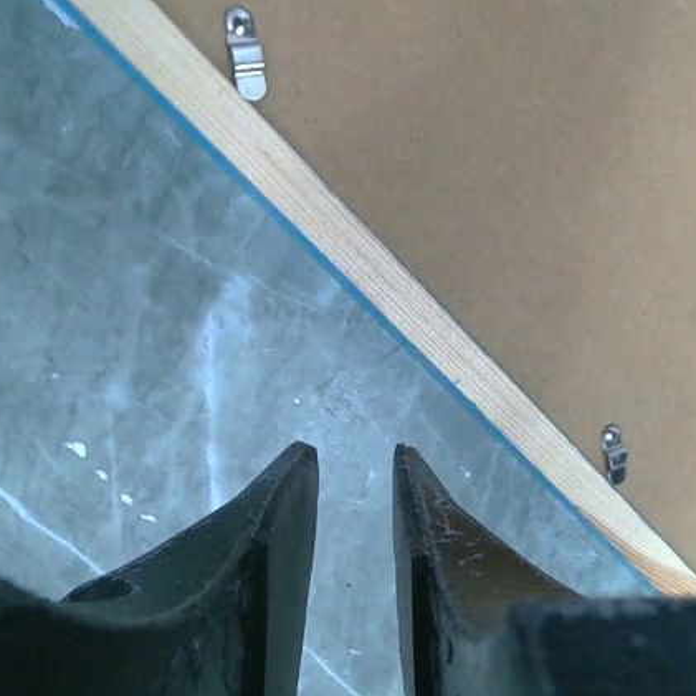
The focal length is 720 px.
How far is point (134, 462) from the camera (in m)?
0.21
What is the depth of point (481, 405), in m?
0.23
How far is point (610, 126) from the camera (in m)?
0.23
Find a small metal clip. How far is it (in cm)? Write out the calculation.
Pixel: (614, 450)
Endpoints: (611, 423), (619, 482)
Span in the image = √((619 − 611)² + (482 − 423)²) = 60 px
Actual span ≈ 2.3 cm
Depth = focal length × actual span / span in the image = 720 × 2.3 / 60 = 27.6 cm
